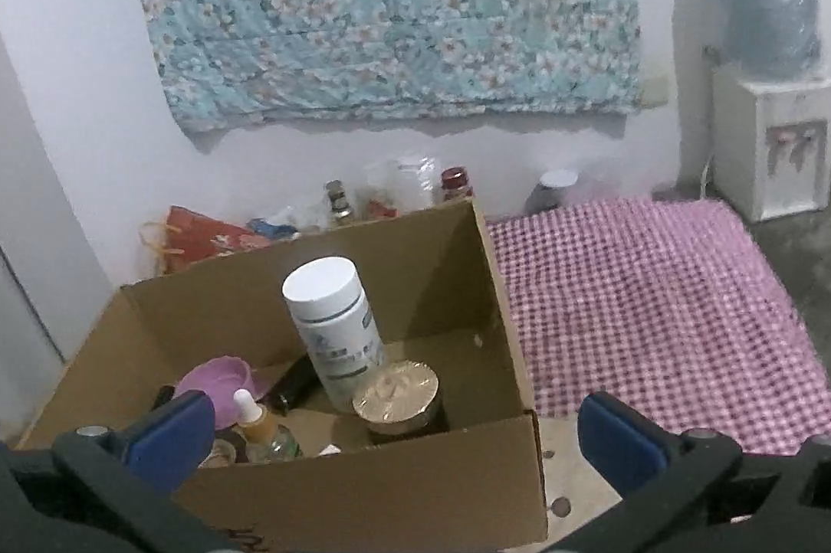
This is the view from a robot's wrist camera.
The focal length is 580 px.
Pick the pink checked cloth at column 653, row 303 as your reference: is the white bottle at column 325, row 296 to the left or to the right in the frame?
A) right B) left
B
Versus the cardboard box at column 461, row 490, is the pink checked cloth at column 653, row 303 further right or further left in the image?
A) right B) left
A
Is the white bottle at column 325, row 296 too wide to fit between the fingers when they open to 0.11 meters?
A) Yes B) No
B
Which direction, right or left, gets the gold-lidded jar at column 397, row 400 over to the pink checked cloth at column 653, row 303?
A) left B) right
B
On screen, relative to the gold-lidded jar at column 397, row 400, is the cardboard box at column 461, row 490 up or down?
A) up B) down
B
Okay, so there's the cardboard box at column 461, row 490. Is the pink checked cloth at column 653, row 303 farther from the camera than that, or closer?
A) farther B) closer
A
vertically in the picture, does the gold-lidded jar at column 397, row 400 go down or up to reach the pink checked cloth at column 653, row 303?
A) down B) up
B
